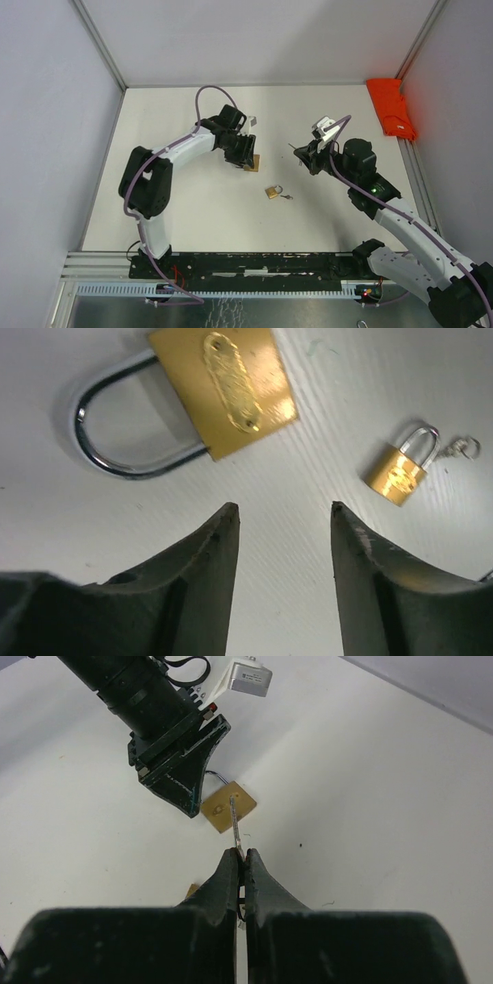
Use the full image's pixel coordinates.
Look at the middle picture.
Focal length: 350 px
Looking at the image, does the small padlock @ (399,471) sit to the right of the end effector? Yes.
Can you confirm the large padlock @ (224,383) lies to the right of the end effector? No.
How much more must the gripper move forward for its fingers to be level with the large padlock @ (224,383)? [mm] 47
